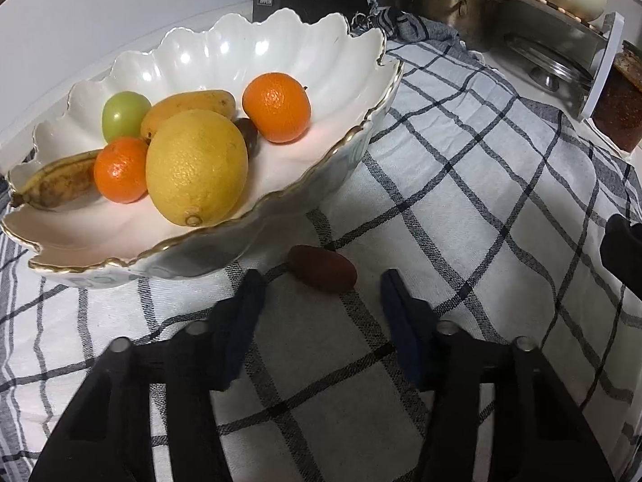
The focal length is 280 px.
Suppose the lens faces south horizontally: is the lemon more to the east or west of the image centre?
east
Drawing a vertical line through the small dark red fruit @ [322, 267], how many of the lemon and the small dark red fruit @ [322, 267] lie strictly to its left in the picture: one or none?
one
